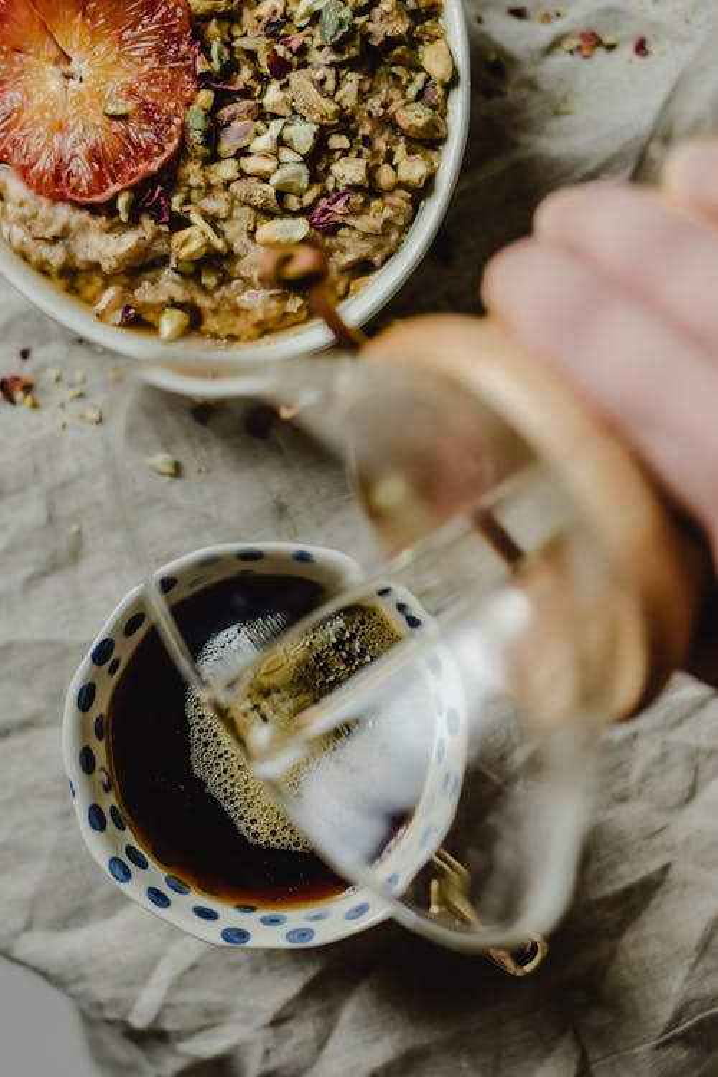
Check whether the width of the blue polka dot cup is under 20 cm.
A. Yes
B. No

A.

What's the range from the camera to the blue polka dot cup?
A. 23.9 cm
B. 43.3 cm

B.

